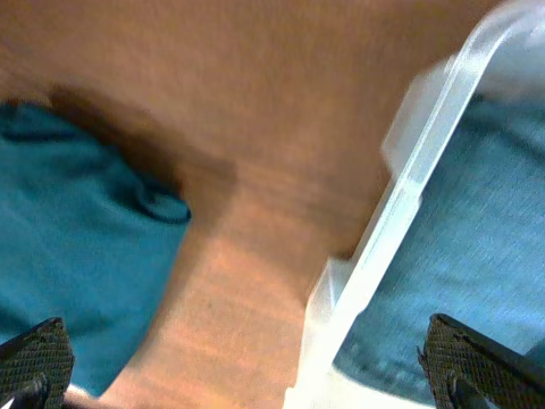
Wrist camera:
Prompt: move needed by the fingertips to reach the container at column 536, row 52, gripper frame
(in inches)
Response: Roughly 8 inches right, 2 inches up and 8 inches forward.

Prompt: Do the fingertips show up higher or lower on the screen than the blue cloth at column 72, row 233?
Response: The fingertips are lower in the frame.

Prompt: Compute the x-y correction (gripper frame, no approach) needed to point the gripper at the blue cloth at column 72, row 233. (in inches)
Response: Aligning the claw with the blue cloth at column 72, row 233 in the tool frame takes 6 inches left and 3 inches down.

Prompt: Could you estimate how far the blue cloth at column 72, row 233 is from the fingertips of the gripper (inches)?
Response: The gap is 10 inches.

